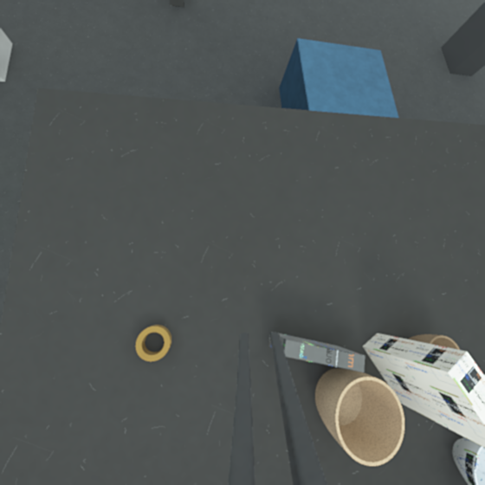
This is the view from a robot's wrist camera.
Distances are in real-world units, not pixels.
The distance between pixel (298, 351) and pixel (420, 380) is 7.0 inches.
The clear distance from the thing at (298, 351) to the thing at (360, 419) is 0.2 inches.
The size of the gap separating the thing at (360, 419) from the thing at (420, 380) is 1.4 inches.
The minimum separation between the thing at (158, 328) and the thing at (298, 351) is 6.2 inches.
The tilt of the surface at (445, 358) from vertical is 0°.
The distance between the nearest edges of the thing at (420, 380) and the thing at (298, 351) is 2.0 inches.
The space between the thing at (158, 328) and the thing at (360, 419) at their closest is 9.6 inches.
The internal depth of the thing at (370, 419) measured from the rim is 2.8 inches.
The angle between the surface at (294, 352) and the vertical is 90°.
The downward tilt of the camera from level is 73°.
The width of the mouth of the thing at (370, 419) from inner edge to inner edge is 3.8 inches.
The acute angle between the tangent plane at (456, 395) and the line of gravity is 0°.
